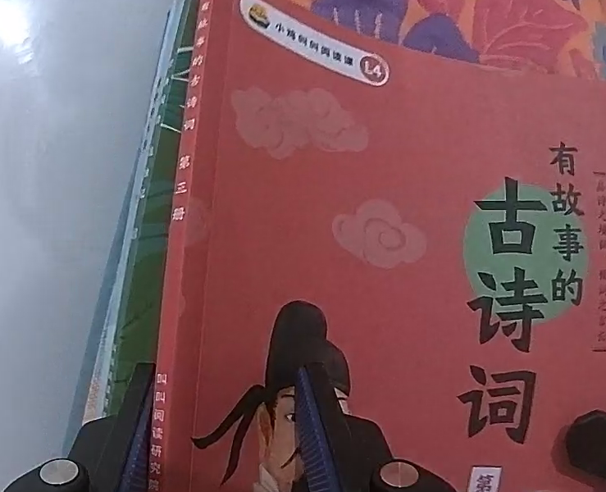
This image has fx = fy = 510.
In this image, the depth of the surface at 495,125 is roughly 157mm.
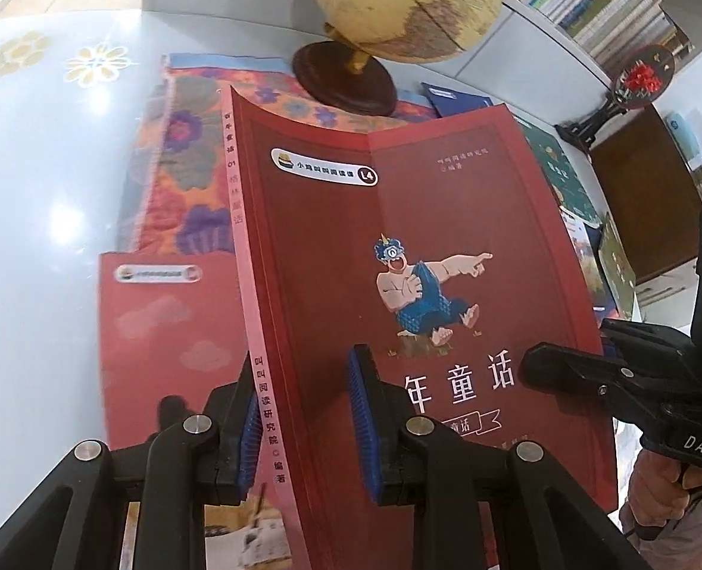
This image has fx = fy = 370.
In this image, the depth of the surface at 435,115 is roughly 465mm.
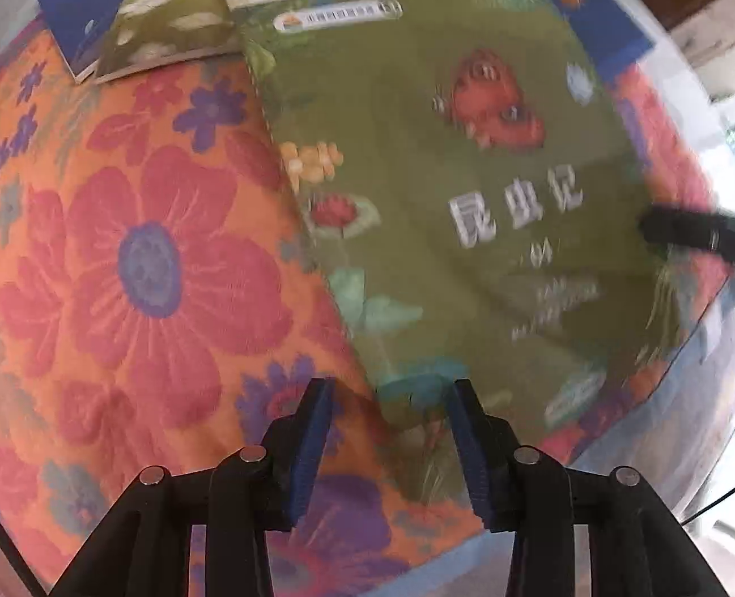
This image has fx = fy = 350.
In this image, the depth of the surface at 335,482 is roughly 136mm.
